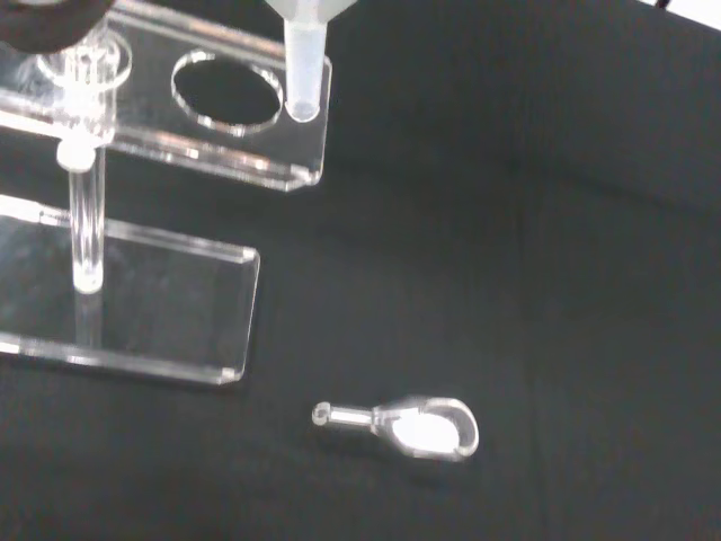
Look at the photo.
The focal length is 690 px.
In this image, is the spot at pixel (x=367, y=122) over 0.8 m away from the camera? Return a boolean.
False
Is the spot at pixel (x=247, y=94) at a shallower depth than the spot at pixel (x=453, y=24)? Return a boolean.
True
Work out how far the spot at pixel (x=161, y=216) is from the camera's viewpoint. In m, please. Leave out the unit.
0.462
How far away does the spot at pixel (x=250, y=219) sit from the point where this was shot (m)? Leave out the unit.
0.483
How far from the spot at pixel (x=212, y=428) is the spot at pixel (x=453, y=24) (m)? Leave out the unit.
0.476
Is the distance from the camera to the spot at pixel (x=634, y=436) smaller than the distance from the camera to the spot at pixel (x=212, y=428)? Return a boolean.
False
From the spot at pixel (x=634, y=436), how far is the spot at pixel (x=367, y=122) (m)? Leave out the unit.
0.317
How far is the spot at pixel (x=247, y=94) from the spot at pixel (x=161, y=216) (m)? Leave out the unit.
0.139
